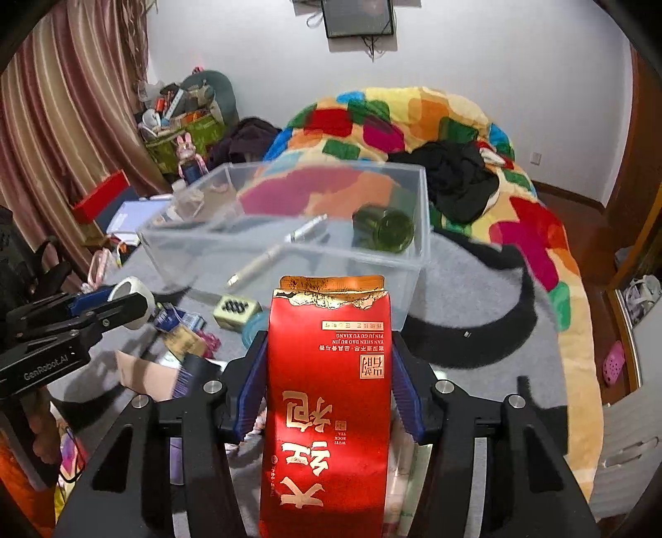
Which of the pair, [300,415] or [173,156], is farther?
[173,156]

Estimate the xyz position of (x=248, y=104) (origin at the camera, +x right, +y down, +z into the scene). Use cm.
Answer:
(-55.9, -123.4, 149.6)

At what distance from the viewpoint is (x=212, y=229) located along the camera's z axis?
0.303 meters

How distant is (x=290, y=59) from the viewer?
1.206m

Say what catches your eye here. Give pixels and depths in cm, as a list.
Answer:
- red tea packet (327, 397): 9.6 cm

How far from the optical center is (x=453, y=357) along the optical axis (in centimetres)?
16.3

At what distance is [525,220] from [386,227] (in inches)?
17.46

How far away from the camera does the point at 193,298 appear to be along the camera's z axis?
0.752 ft

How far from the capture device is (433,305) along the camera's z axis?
200 mm

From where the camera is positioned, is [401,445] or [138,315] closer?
[401,445]

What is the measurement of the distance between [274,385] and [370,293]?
5.9 centimetres

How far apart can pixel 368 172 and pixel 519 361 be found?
234mm

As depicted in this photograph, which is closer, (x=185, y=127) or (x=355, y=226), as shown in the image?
(x=355, y=226)

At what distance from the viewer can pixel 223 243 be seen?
0.566 ft

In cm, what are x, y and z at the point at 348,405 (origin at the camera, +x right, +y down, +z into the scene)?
(1.0, 5.3, 9.4)

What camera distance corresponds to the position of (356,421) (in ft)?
0.302

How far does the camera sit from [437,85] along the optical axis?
1.143m

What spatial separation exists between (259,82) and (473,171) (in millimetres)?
1577
